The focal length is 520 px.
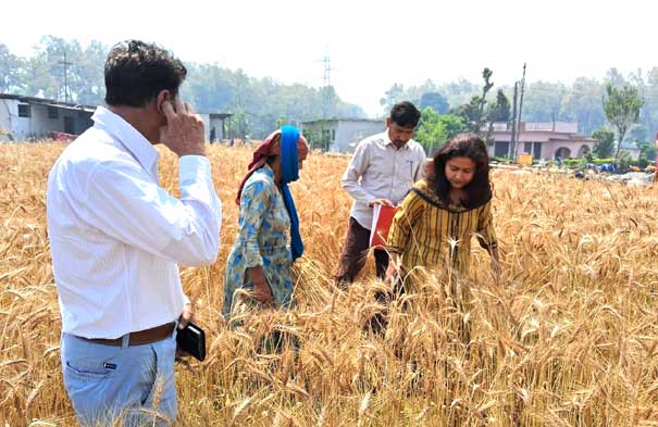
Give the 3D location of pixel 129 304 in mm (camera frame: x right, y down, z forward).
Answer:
(-548, 252, 1437)

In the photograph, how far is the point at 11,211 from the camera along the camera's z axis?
177 inches

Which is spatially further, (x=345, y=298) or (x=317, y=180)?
(x=317, y=180)

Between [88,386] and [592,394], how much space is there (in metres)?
1.64

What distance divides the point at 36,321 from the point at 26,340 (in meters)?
0.19

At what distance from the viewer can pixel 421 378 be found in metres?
2.01

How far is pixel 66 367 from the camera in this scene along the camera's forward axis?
153cm

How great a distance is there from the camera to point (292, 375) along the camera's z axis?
6.54 feet

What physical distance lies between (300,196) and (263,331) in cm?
424

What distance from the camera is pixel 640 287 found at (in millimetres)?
2920

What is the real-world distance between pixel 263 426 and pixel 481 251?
7.37ft

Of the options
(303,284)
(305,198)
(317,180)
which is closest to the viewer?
(303,284)

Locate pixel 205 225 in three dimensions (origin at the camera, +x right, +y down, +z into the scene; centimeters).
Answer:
(-33, 3, 139)

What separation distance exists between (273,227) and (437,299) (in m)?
0.87

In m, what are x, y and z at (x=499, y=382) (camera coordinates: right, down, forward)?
(0.62, 0.61, 1.88)

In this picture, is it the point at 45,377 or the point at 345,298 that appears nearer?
the point at 45,377

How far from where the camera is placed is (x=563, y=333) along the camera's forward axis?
212cm

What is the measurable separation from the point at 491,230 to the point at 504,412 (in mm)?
1267

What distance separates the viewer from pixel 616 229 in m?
3.67

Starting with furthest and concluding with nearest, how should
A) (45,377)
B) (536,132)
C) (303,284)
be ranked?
(536,132) > (303,284) > (45,377)

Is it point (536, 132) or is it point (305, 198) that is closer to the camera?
point (305, 198)

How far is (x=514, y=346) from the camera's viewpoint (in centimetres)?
200

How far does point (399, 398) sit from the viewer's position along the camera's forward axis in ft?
6.04
